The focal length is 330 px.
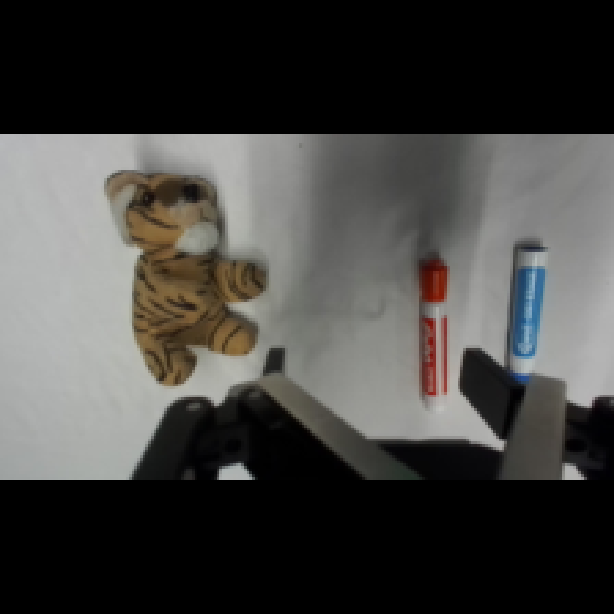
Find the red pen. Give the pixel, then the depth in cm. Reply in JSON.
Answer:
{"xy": [434, 333], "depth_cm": 25.7}

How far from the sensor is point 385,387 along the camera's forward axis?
29.1 centimetres

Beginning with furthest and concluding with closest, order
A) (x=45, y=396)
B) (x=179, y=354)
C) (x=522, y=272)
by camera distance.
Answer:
1. (x=45, y=396)
2. (x=522, y=272)
3. (x=179, y=354)

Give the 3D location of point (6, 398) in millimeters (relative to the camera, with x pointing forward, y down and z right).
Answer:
(323, 86, -294)

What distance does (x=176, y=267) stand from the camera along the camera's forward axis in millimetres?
229

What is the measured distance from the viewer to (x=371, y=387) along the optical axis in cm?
29.2

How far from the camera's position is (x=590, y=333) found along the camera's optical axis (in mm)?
263

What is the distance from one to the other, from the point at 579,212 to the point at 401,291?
134 mm

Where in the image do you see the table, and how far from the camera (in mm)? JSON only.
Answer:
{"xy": [344, 206], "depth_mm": 245}

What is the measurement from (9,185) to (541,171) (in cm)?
39.3

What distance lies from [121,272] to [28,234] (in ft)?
0.259

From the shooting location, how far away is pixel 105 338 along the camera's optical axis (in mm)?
294

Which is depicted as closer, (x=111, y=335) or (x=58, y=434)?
(x=111, y=335)

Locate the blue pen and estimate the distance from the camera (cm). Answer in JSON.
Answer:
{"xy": [524, 313], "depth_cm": 24.6}

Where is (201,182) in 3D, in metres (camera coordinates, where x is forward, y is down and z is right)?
(0.223, -0.087, -0.072)

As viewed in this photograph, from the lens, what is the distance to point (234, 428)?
10.1 cm

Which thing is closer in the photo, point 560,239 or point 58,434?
point 560,239

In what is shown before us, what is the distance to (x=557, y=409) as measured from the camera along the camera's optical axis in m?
0.094

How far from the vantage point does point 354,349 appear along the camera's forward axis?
0.922ft

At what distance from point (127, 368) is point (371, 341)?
8.69 inches
